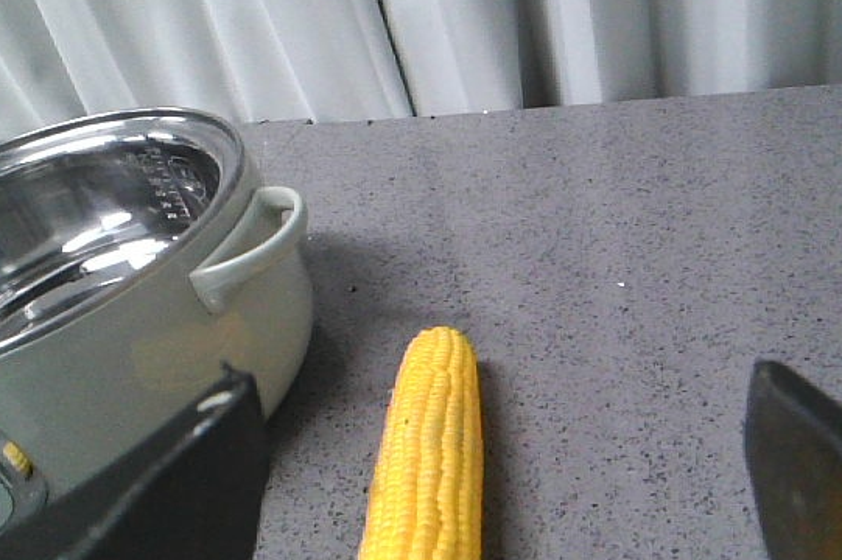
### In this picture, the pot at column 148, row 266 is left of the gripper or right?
Left.

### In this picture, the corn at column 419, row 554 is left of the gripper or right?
Left.

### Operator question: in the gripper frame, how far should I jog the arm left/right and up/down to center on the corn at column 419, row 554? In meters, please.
Left 0.03 meters; down 0.15 meters.

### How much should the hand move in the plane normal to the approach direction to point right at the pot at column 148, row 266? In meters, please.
Left 0.15 meters; down 0.07 meters.

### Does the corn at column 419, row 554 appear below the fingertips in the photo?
Yes.

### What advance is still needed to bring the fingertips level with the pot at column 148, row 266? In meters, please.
0.21 meters.

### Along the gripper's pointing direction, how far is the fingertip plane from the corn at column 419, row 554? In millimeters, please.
129 millimeters.

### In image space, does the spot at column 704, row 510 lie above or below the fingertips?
Below.

